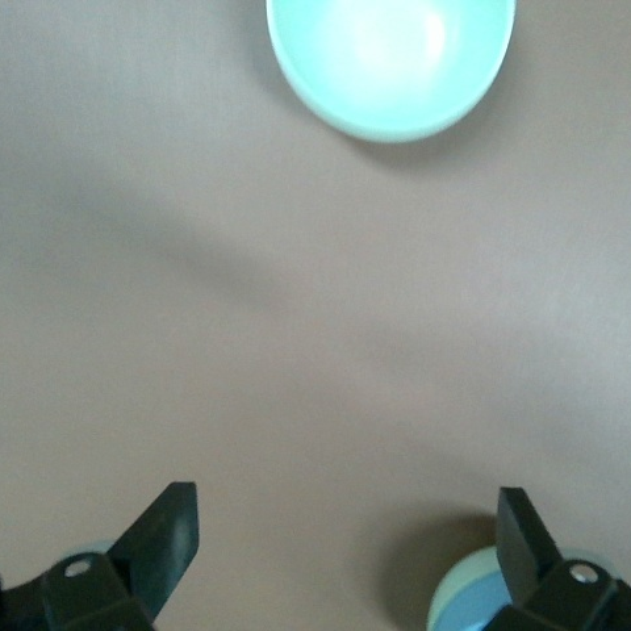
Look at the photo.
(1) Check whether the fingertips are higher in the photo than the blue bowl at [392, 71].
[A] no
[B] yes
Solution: A
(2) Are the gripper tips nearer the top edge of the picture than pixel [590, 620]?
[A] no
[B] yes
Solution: B
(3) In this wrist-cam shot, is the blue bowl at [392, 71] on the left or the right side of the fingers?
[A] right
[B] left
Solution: A
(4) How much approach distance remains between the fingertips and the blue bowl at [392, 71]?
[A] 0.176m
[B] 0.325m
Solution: A
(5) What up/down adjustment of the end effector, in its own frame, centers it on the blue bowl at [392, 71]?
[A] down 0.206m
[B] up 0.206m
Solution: B
